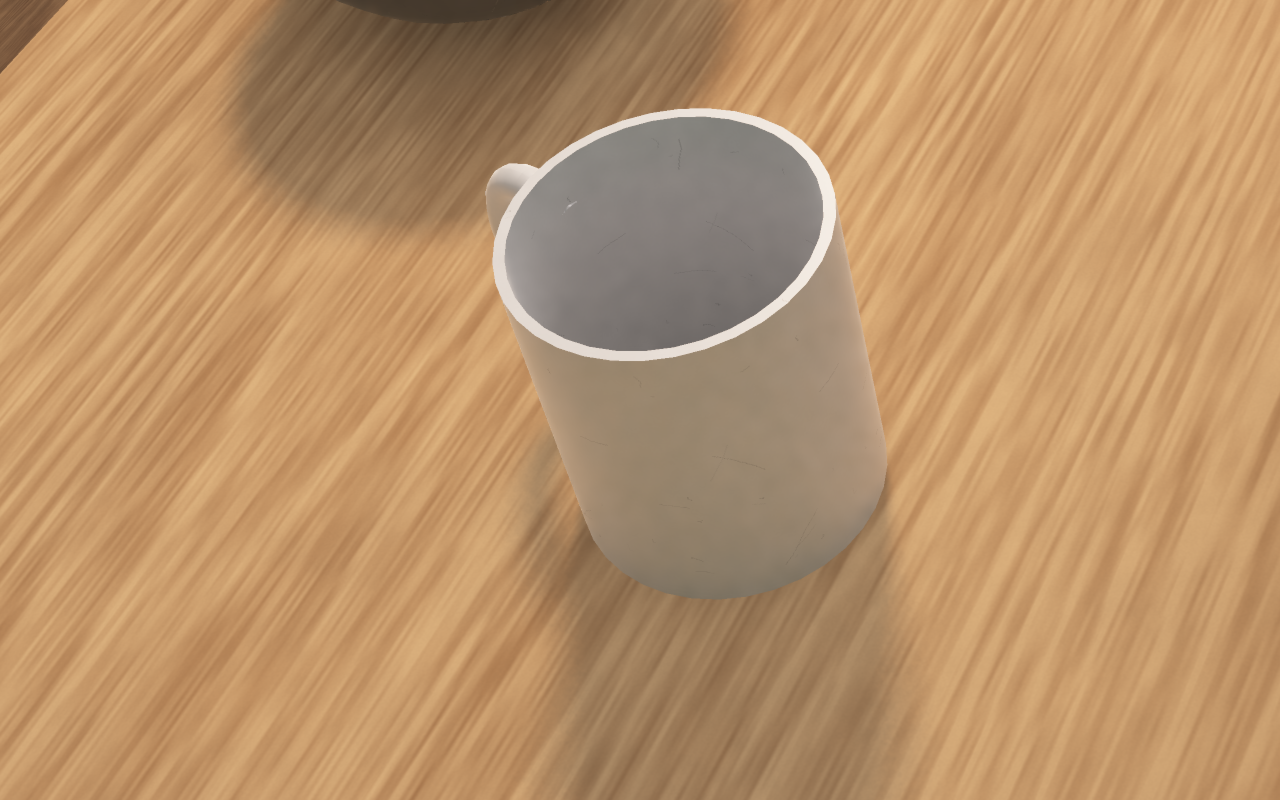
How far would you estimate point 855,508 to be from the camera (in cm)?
57.5

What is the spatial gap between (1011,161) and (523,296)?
17.9cm

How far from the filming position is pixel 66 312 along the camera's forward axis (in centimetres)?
70.4

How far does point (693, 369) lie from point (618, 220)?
83 millimetres

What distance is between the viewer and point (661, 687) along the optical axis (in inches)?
22.20

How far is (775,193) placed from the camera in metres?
0.57

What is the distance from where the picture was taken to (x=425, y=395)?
2.125 ft

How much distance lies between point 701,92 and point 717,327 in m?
0.12

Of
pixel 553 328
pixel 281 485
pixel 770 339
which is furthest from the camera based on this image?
pixel 281 485

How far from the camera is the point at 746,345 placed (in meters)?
0.51

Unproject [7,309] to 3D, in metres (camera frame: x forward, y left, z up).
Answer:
(0.711, 0.202, 0.029)

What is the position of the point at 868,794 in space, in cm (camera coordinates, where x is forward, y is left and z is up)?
(53.1, -5.5, -9.4)

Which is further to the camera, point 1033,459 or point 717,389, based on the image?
point 1033,459

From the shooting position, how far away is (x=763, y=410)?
0.53 metres

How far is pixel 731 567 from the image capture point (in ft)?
1.86

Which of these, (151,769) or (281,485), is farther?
(281,485)
